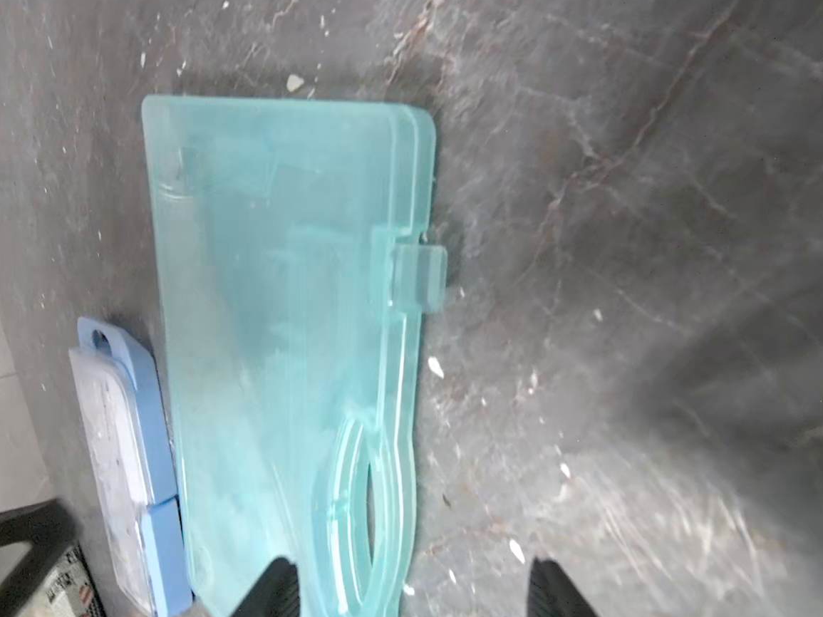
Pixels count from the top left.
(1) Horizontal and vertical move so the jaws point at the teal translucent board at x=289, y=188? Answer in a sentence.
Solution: Move 4.9 cm to the left and 4.5 cm up.
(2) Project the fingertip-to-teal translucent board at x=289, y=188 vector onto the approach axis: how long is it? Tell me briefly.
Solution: About 11.3 cm, forward only.
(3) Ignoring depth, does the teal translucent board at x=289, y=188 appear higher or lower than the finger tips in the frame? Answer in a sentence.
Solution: The teal translucent board at x=289, y=188 is higher in the frame.
